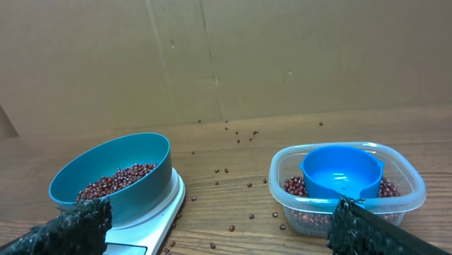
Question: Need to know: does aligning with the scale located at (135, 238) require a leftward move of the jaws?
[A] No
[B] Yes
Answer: [B] Yes

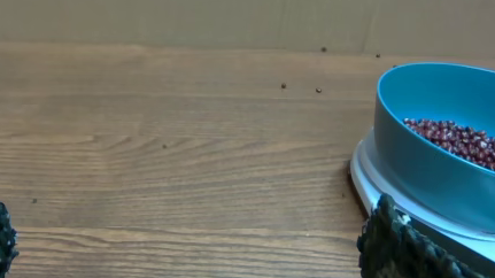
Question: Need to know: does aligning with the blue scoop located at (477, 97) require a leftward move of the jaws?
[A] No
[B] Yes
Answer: [A] No

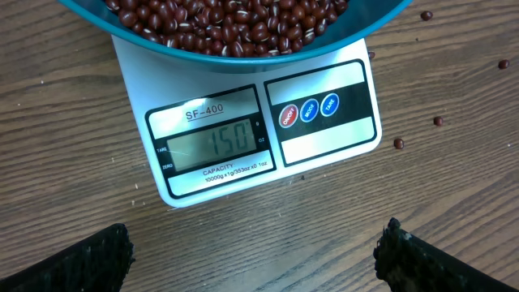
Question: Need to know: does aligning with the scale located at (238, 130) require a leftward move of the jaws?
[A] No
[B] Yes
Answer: [B] Yes

